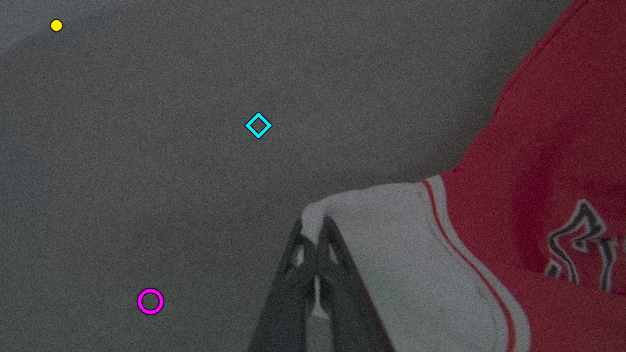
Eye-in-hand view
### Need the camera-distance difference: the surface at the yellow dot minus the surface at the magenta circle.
10 cm

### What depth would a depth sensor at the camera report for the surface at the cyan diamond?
24 cm

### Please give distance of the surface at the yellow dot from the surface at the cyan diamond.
27 cm

